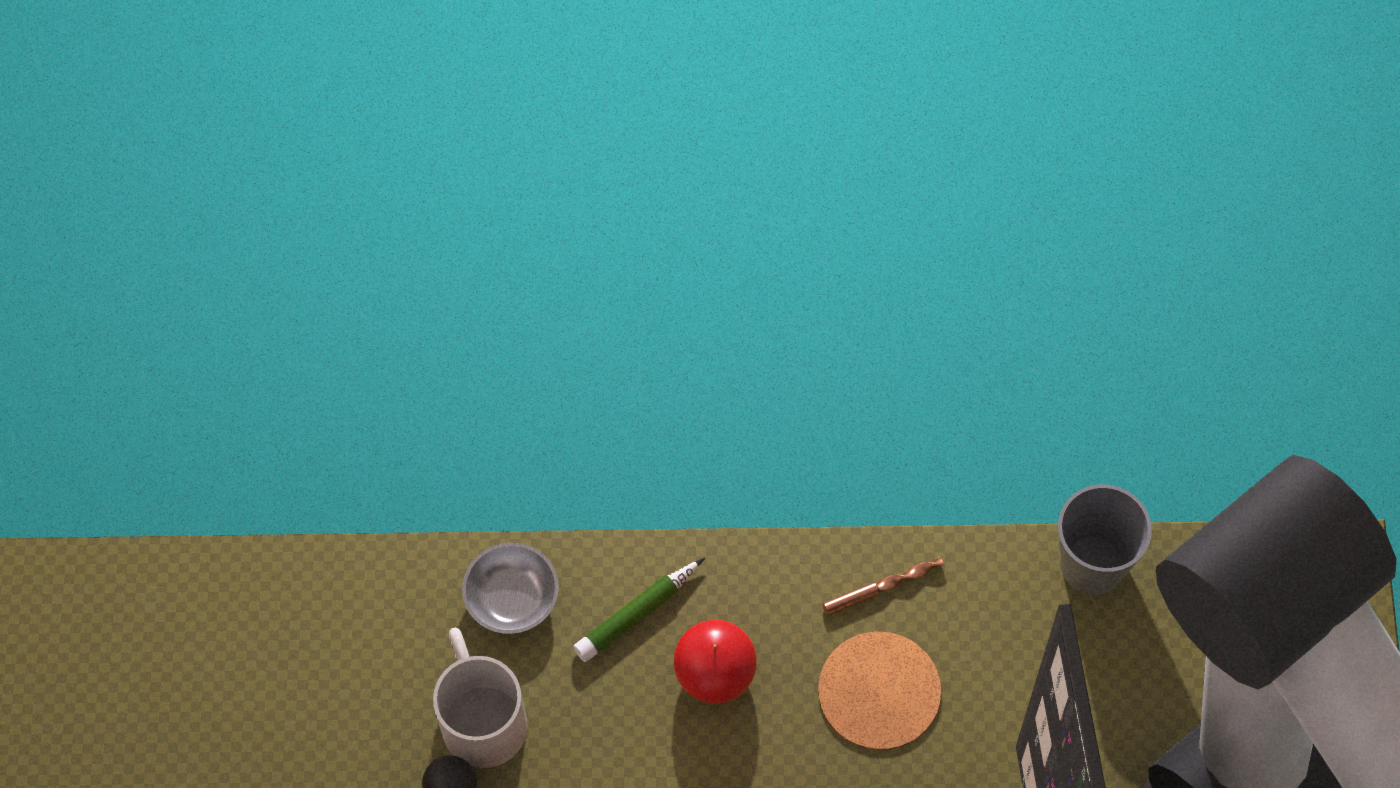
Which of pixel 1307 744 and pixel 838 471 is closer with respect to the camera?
pixel 1307 744

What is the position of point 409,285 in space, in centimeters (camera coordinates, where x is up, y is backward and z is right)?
(12.0, -326.3, -32.0)

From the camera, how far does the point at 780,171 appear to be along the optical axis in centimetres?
331.5

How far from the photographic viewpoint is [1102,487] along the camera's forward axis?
2340 mm

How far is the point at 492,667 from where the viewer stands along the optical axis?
2311mm

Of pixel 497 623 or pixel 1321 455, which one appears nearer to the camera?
pixel 497 623

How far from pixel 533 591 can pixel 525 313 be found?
88.9 cm

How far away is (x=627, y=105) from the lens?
335.0 cm

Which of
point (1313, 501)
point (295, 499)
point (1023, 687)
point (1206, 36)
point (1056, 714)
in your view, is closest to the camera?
point (1313, 501)

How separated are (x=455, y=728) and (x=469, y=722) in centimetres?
1.2

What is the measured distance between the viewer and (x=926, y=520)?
314.7 cm

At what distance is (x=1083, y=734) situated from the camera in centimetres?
193.3

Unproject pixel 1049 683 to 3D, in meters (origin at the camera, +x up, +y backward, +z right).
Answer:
(-0.201, -2.052, 0.242)

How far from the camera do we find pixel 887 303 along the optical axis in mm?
3249

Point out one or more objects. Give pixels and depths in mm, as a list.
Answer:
- marker [633,612]: 2375 mm
- mug [479,708]: 2358 mm

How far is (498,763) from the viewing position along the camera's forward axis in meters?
2.34

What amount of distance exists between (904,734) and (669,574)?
229 mm

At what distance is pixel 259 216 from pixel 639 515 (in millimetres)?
557
